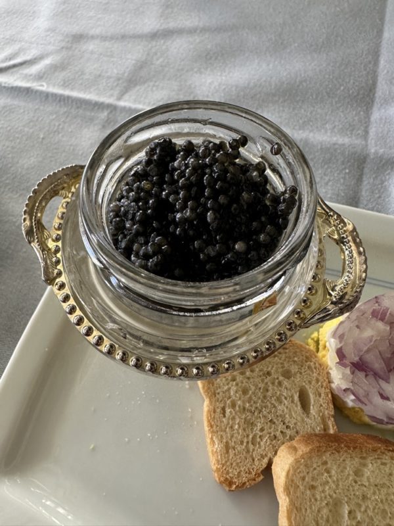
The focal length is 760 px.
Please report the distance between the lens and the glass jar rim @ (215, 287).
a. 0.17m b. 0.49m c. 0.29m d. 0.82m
a.
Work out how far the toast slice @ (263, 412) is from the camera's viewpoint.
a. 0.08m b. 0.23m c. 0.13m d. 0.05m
b.
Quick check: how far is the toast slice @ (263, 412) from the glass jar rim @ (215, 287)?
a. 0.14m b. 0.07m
b.
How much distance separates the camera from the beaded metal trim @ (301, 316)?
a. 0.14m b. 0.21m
b.
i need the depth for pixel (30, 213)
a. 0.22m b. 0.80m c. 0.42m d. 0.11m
a.
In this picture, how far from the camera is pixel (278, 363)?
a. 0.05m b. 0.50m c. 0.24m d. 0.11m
c.
